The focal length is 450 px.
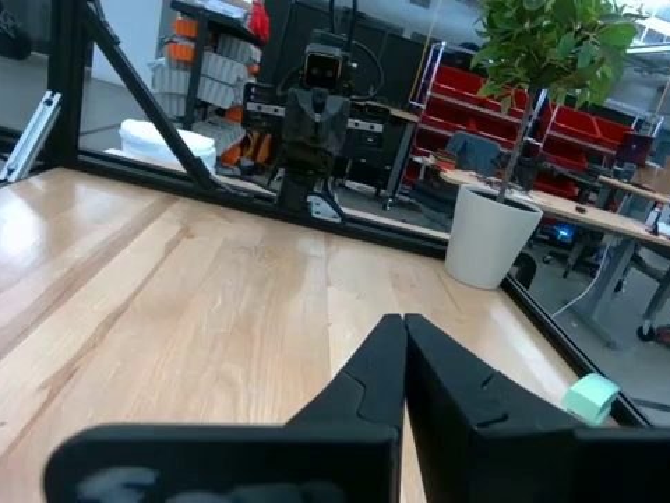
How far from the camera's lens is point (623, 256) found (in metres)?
2.99

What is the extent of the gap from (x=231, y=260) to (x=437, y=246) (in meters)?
0.38

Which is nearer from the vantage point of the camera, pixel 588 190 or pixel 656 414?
pixel 656 414

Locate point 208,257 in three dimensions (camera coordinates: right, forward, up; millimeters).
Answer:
(-150, 545, -8)

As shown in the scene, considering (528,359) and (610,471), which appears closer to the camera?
(610,471)

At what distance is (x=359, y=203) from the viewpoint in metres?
4.40

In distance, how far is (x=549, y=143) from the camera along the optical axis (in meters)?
3.84

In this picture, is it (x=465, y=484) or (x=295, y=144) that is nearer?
(x=465, y=484)

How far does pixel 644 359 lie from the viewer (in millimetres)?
2755

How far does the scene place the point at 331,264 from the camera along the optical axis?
62.1 centimetres

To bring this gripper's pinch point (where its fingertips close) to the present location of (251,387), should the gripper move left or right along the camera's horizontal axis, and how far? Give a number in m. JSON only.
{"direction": "left", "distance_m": 0.080}

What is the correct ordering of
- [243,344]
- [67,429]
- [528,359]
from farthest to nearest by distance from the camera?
[528,359] > [243,344] > [67,429]

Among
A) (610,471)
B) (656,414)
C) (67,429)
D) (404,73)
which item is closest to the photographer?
(610,471)

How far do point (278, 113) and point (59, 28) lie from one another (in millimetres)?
341

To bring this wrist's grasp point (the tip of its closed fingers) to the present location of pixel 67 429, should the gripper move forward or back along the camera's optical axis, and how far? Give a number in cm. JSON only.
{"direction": "forward", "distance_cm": 16.8}

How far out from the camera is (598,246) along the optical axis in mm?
3833

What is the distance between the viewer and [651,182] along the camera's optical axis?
11.244 ft

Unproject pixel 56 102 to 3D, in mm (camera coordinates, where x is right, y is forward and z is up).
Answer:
(-395, 654, 211)

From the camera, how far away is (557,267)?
13.720ft

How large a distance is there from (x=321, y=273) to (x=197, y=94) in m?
2.32

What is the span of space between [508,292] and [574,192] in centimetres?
333.1

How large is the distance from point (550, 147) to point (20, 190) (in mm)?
4062

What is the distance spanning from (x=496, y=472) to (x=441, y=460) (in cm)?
2.3

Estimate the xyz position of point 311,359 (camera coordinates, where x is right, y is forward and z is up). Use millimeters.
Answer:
(-20, 407, -97)

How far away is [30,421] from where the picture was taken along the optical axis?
276 millimetres

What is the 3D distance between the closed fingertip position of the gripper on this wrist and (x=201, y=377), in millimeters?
279

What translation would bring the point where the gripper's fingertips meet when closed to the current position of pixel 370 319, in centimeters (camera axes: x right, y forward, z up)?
(2.5, 40.0, -5.8)
